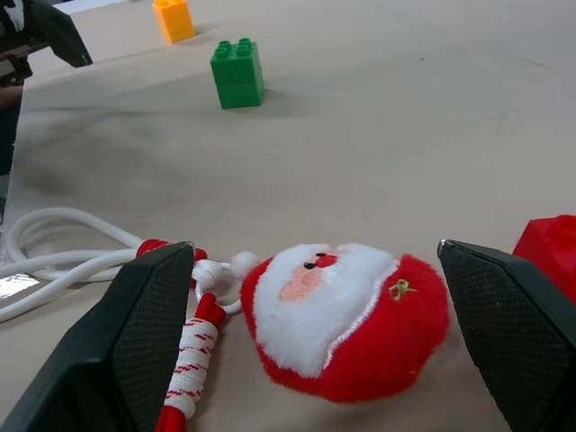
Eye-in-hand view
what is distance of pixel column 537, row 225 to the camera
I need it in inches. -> 4.5 inches
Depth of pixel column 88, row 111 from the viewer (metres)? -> 0.301 metres
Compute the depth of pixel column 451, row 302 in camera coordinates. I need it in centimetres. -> 12.5 centimetres
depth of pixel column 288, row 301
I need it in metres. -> 0.107 metres
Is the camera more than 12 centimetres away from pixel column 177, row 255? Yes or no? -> no
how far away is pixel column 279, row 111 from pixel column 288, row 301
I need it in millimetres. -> 181 millimetres
